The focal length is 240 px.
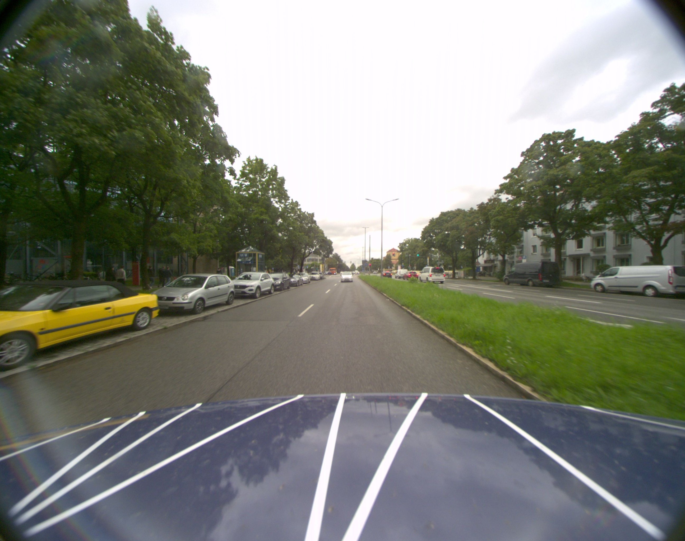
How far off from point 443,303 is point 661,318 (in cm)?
695

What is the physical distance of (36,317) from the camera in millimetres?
4354

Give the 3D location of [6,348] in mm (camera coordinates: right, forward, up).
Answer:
(-5385, 3840, -1202)

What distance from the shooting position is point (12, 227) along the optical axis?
620 inches

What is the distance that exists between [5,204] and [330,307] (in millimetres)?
14824

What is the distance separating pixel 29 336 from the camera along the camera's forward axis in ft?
13.5

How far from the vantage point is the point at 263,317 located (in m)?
8.89

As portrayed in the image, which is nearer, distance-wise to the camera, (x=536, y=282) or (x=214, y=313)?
(x=214, y=313)

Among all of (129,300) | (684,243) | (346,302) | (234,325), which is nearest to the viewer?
(129,300)

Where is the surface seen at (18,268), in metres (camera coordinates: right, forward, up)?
(-26.71, 19.77, 0.35)

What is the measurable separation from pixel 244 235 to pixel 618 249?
48952mm

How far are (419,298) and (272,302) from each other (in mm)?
7763

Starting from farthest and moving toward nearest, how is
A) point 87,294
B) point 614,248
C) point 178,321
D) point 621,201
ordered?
point 614,248 → point 621,201 → point 178,321 → point 87,294

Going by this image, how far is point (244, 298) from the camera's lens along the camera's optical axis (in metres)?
14.5

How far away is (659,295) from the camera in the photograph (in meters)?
14.4

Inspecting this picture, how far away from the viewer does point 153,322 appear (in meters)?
6.94

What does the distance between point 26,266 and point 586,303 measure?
39.1m

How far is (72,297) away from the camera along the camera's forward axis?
496 cm

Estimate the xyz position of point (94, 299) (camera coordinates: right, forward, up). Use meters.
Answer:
(-5.62, 5.42, -0.60)

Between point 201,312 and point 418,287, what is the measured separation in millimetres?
11533

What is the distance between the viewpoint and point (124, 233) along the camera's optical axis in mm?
16143

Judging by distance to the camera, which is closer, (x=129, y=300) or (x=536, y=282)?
(x=129, y=300)

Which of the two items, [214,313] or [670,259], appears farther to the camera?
[670,259]
